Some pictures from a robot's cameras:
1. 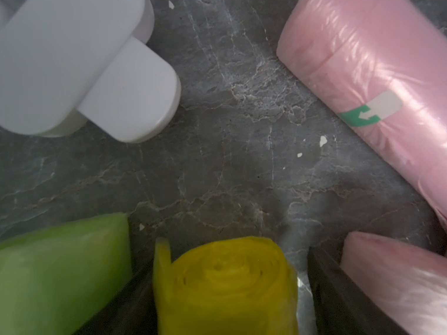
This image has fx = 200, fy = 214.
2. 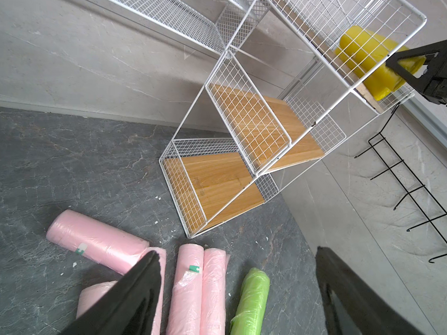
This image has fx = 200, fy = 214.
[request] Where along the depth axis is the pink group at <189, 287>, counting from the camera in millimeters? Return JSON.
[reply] {"value_mm": 335}
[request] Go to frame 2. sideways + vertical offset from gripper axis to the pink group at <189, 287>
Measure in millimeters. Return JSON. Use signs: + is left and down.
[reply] {"left_mm": 84, "down_mm": 256}
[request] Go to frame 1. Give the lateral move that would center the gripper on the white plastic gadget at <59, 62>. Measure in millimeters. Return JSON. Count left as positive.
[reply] {"left_mm": 71}
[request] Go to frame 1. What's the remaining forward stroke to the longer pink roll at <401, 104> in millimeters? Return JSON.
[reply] {"value_mm": 18}
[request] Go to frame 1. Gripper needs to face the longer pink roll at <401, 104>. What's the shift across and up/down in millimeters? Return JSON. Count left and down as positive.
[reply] {"left_mm": -66, "down_mm": -68}
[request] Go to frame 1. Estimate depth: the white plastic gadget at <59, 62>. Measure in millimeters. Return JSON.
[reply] {"value_mm": 78}
